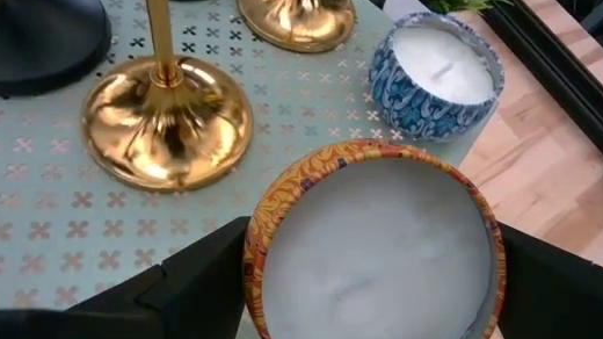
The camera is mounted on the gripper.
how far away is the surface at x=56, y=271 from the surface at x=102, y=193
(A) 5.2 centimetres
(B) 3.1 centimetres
B
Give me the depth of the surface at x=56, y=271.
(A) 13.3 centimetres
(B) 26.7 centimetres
A
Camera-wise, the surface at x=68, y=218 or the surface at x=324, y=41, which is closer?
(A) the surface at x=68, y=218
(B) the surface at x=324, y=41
A
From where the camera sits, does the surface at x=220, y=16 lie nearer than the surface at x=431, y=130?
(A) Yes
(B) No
B
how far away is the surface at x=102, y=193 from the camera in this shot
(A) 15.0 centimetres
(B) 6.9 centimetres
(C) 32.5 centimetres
A
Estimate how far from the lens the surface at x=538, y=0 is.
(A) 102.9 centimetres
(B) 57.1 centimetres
B
